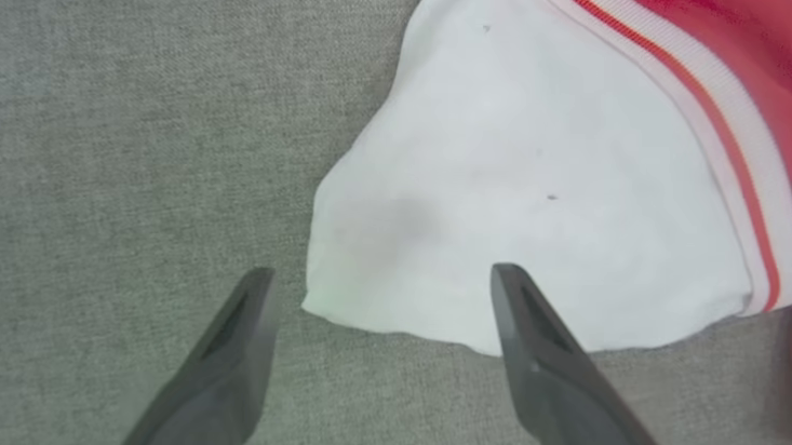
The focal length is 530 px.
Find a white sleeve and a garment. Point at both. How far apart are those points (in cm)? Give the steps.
White sleeve: pixel (523, 160), depth ≈ 14.2 cm
Garment: pixel (639, 16), depth ≈ 14.6 cm
Offset across the image ≈ 5.3 cm
Depth offset = 14.6 − 14.2 = 0.4 cm
Straight-line distance = √(offset across the image² + depth offset²) = √(5.3² + 0.4²) = 5.3 cm
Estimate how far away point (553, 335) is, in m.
0.084
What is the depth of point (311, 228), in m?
0.148
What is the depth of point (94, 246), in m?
0.140
